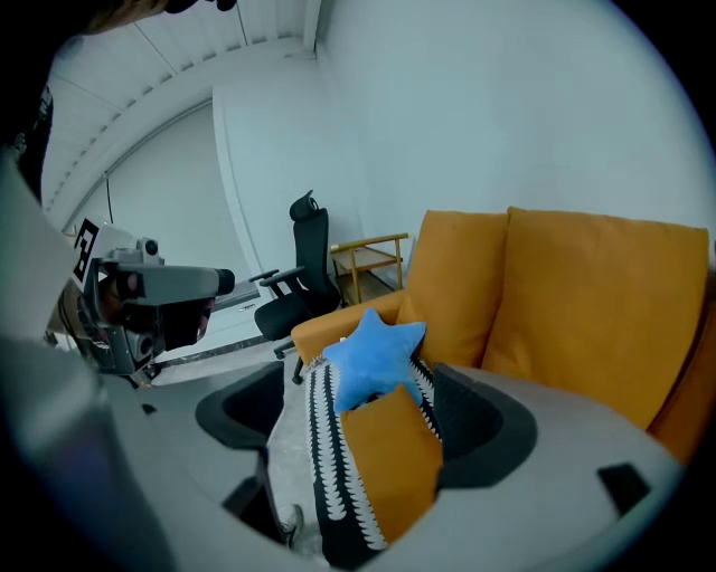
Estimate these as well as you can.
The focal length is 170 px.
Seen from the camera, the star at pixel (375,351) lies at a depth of 45.1 centimetres.
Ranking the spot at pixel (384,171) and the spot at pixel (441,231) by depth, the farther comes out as the spot at pixel (384,171).
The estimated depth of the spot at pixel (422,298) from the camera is 52.2 centimetres.
